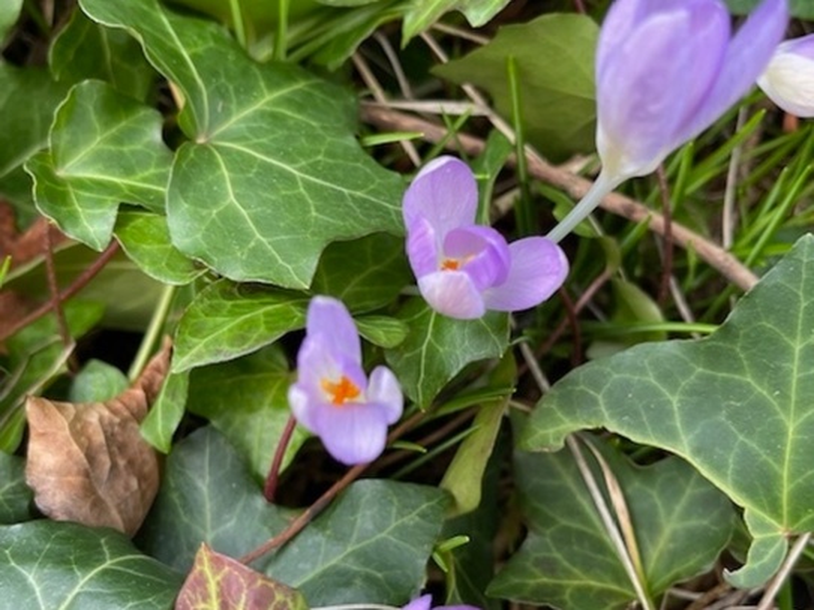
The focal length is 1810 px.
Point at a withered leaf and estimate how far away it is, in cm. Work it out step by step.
Pixel: (96, 456)
Edge pixels: (60, 519), (167, 343)
Apparent size = √((167 - 60)² + (519 - 343)²) = 206 px
Real size ≈ 5.9 cm
Distance = focal length × real size / apparent size = 1810 × 5.9 / 206 = 51.8 cm
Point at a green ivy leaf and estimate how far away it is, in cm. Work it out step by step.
Pixel: (365, 546)
Edge pixels: (287, 583), (444, 505)
Apparent size = √((444 - 287)² + (583 - 505)²) = 175 px
Real size ≈ 4.9 cm
Distance = focal length × real size / apparent size = 1810 × 4.9 / 175 = 50.7 cm
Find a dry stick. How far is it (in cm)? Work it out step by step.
Pixel: (574, 192)
Edge pixels: (365, 105), (754, 276)
Apparent size = √((754 - 365)² + (276 - 105)²) = 425 px
Real size ≈ 13.3 cm
Distance = focal length × real size / apparent size = 1810 × 13.3 / 425 = 56.6 cm
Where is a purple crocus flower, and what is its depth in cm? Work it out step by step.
Pixel: (342, 387)
Edge pixels: (314, 299), (366, 462)
Apparent size = √((366 - 314)² + (462 - 299)²) = 171 px
Real size ≈ 4.1 cm
Distance = focal length × real size / apparent size = 1810 × 4.1 / 171 = 43.4 cm
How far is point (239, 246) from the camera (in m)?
0.49
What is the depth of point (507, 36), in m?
0.54
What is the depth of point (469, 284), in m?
0.45
